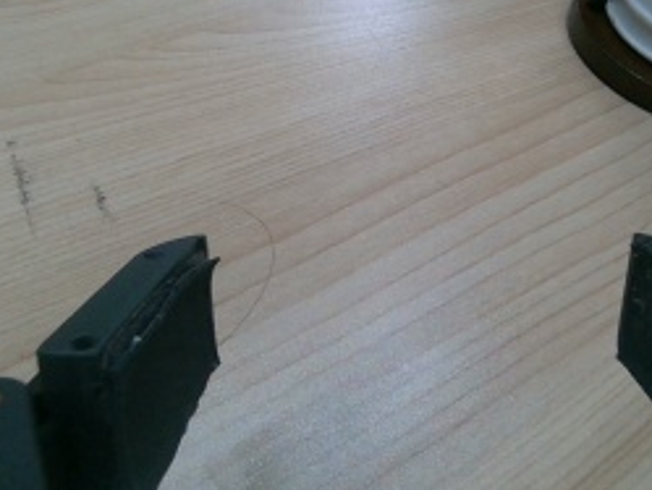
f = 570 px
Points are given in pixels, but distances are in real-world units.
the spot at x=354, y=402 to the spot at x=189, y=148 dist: 103 millimetres
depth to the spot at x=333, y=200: 184 millimetres
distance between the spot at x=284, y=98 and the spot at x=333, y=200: 51 millimetres
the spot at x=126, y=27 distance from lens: 231 millimetres
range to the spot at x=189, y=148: 196 millimetres
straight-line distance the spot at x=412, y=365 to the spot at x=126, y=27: 176 millimetres
